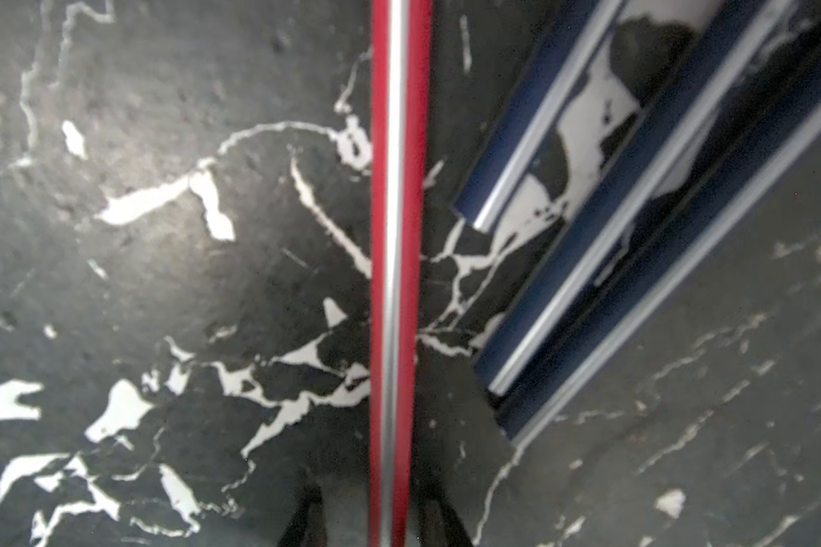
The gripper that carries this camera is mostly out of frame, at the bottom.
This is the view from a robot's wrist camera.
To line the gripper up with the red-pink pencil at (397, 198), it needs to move 0.002 m to the right.
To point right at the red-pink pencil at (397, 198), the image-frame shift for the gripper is up.
